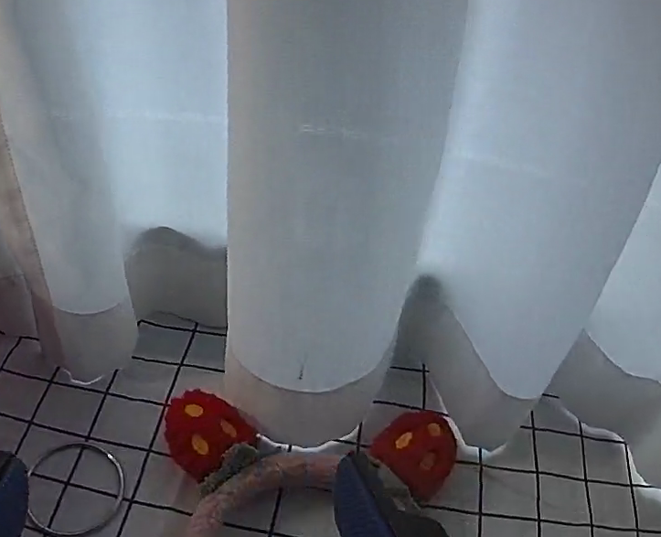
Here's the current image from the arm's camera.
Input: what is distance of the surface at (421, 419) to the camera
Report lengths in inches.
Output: 14.6 in
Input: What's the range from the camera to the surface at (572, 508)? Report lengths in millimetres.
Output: 365 mm
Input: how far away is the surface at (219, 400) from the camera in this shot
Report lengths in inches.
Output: 14.1 in
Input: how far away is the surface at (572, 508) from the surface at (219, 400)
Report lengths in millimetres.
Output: 273 mm
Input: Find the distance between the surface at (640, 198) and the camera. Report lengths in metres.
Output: 0.253 m
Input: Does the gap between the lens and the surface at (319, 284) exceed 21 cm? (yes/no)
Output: yes
